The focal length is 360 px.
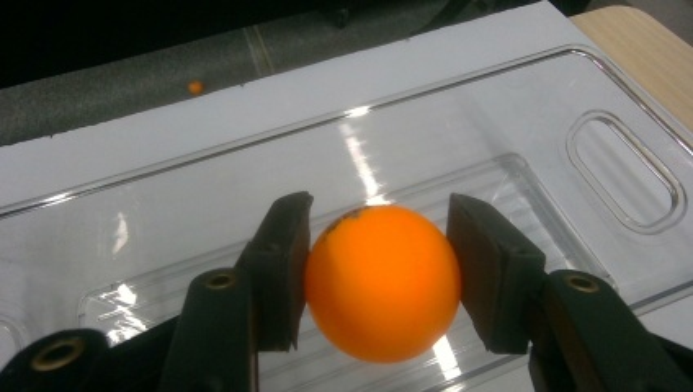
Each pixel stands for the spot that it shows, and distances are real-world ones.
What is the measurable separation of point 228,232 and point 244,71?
109.3 centimetres

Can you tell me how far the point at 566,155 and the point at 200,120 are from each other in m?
0.23

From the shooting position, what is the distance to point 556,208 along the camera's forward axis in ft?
0.63

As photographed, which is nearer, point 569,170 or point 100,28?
point 569,170

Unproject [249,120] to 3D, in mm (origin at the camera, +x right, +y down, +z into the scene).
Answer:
(-63, -50, 233)

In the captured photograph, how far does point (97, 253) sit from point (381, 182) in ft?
0.52

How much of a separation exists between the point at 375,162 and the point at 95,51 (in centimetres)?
125.6

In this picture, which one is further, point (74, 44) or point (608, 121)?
point (74, 44)

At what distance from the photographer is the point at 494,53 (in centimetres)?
25.8

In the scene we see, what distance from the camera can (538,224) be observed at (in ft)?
0.61

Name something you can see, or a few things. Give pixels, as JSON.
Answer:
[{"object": "orange ball", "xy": [381, 283]}, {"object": "clear tray", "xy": [571, 98]}]

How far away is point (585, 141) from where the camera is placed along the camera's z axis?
0.700 ft

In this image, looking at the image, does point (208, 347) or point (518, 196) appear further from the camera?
point (518, 196)

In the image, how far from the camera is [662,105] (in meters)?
0.25

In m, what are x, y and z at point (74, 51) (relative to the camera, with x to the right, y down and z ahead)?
(-0.819, -0.436, 1.064)

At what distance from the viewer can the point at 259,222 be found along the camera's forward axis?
0.19 m

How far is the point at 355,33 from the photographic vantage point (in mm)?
1246

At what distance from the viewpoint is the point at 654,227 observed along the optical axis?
7.29 inches
